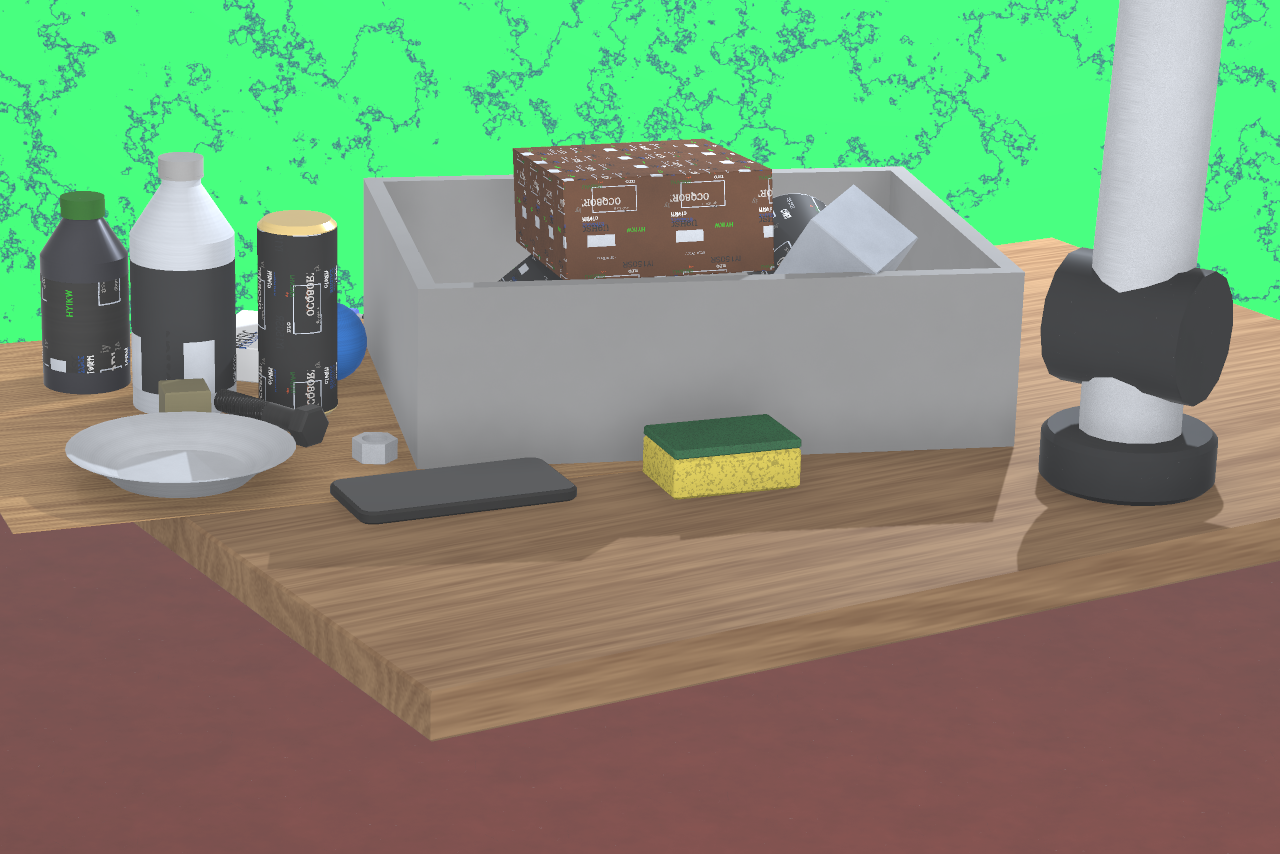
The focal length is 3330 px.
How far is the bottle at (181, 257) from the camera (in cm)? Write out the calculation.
Actual size ≈ 15.0 cm
Edges: (180, 152), (184, 378)
Apparent size = √((184 - 180)² + (378 - 152)²) = 226 px
Depth = focal length · actual size / apparent size = 3330 · 15.0 / 226 = 221.0 cm
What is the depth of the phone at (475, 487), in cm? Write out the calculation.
Actual size ≈ 14.6 cm
Edges: (341, 503), (565, 477)
Apparent size = √((565 - 341)² + (503 - 477)²) = 226 px
Depth = focal length · actual size / apparent size = 3330 · 14.6 / 226 = 215.1 cm
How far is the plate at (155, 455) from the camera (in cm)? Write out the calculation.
Actual size ≈ 14.1 cm
Edges: (66, 455), (291, 455)
Apparent size = 291 - 66 = 225 px
Depth = focal length · actual size / apparent size = 3330 · 14.1 / 225 = 208.7 cm
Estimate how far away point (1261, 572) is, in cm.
413.0
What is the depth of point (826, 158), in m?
4.545
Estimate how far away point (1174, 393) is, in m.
2.088
